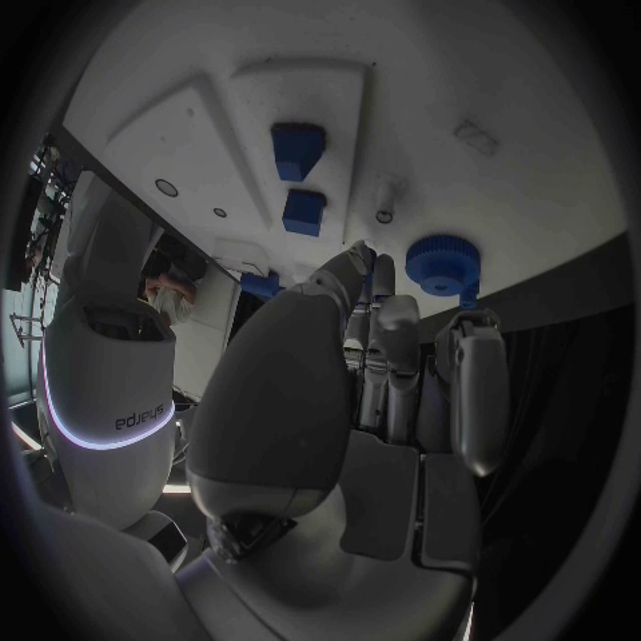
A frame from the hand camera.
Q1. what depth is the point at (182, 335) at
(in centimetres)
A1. 170 cm

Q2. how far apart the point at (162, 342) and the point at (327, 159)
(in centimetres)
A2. 35 cm

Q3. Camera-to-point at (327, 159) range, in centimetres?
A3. 7 cm

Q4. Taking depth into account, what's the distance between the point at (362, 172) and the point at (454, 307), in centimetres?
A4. 19 cm

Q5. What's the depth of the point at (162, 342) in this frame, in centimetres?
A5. 24 cm

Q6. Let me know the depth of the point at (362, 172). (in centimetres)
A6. 8 cm

